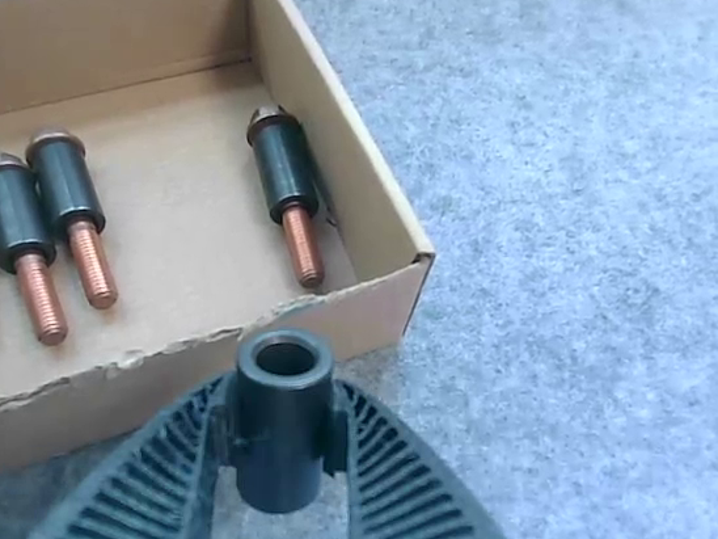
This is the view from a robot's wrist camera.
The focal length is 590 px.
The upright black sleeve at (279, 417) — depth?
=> From the lens, the upright black sleeve at (279, 417) is about 4 inches away.
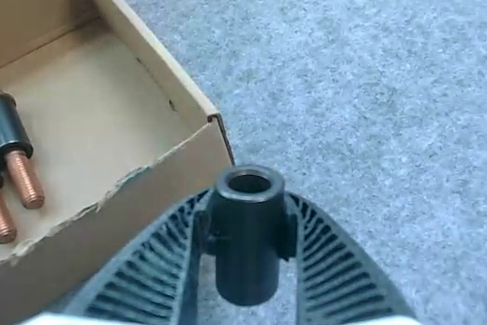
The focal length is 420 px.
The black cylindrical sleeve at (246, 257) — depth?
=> From the lens, the black cylindrical sleeve at (246, 257) is about 5 inches away.
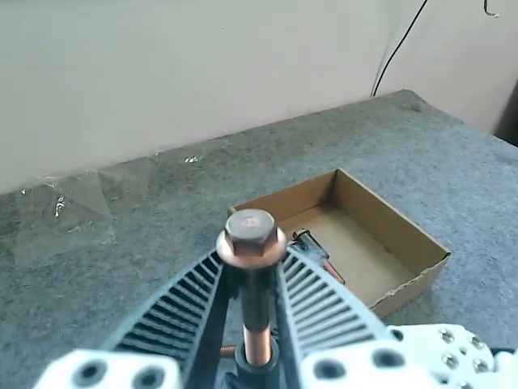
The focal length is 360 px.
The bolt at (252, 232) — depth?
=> From the lens, the bolt at (252, 232) is about 4 inches away.
